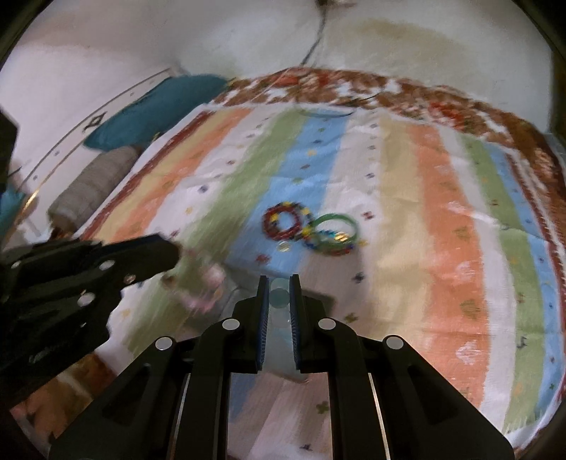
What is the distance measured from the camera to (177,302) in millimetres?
283

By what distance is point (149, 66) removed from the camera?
2.528 ft

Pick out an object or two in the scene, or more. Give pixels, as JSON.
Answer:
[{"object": "light blue bead bracelet", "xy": [279, 297]}]

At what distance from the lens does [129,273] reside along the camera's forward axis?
3.40 inches

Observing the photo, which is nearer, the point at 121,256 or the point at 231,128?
the point at 121,256

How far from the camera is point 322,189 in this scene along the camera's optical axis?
395mm

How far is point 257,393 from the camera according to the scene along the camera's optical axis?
0.196m

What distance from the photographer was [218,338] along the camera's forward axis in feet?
0.223

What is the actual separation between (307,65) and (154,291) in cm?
102.1

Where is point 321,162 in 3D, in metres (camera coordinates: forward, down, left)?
(0.449, -0.147, -0.084)

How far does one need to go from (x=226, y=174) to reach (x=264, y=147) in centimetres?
12.6

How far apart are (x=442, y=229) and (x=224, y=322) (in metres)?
0.371

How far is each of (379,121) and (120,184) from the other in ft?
2.725

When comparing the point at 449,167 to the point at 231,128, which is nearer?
the point at 449,167

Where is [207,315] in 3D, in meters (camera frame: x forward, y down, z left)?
(0.268, 0.115, 0.102)

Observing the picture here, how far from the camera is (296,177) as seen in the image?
0.426 m

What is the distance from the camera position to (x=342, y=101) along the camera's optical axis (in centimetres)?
65.9

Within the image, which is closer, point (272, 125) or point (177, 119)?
point (272, 125)
